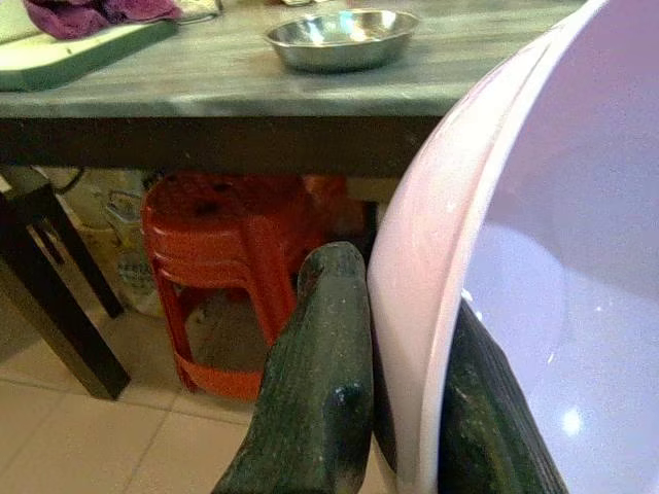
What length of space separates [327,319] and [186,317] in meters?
0.867

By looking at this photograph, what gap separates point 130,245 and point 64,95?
66.3cm

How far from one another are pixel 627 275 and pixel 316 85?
0.309 m

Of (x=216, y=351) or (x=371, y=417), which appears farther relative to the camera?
(x=216, y=351)

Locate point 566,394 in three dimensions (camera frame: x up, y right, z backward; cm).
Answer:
(-5.1, 7.7, -13.7)

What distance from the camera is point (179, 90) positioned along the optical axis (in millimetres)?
420

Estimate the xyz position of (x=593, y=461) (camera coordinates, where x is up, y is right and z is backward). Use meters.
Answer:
(-0.068, 0.081, -0.130)

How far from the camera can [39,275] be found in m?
0.761

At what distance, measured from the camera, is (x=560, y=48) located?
61mm

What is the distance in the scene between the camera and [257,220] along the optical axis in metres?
0.689

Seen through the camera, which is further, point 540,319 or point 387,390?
point 540,319

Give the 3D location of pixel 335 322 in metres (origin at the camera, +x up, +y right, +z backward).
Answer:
(-0.013, 0.001, -0.065)

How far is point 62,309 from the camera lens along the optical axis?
80.8 centimetres

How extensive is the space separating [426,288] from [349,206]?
991 mm

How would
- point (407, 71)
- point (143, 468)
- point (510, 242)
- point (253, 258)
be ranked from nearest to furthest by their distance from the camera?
point (510, 242)
point (407, 71)
point (253, 258)
point (143, 468)

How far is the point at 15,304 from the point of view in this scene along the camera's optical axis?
79.7 cm

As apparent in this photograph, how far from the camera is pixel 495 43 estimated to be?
1.424 feet

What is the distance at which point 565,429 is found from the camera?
0.434 feet

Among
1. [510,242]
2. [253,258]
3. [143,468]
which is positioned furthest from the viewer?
[143,468]

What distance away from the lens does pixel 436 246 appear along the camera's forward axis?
0.205 feet

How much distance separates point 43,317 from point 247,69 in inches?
26.16

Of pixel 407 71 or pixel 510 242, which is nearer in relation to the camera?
pixel 510 242
